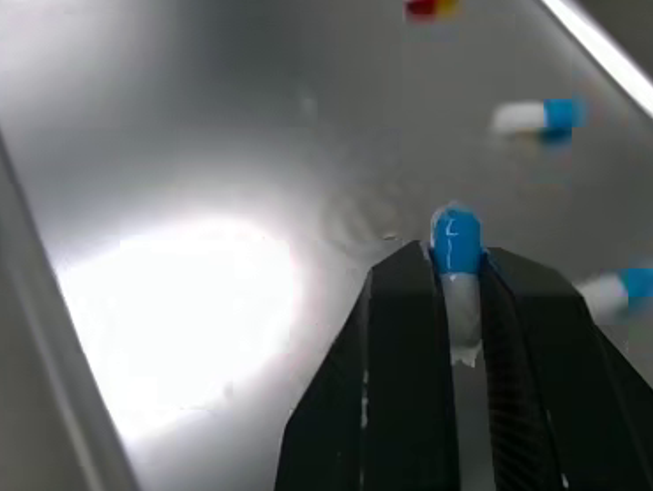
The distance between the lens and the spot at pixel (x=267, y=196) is 17.7 centimetres.
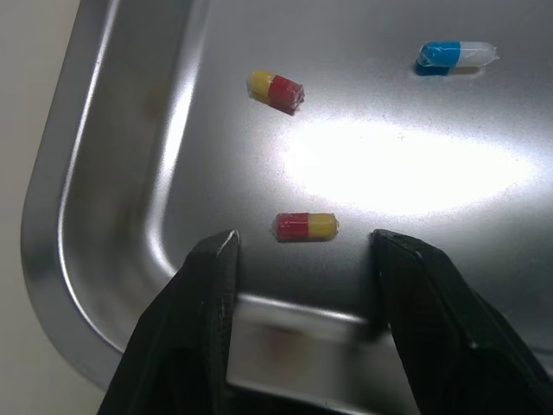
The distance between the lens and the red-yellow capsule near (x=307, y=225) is 10.0 centimetres.
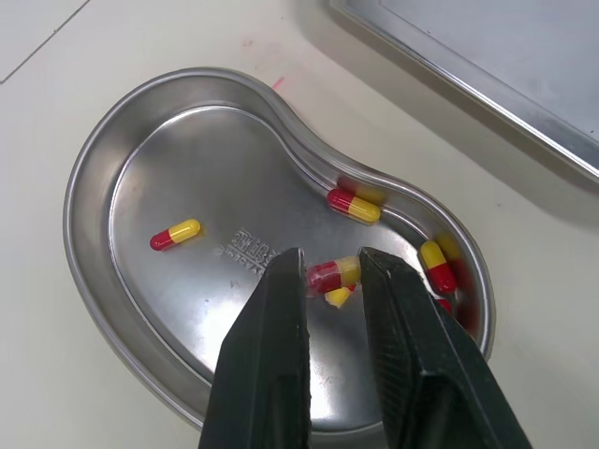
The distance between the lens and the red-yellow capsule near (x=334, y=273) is 10.9 centimetres.
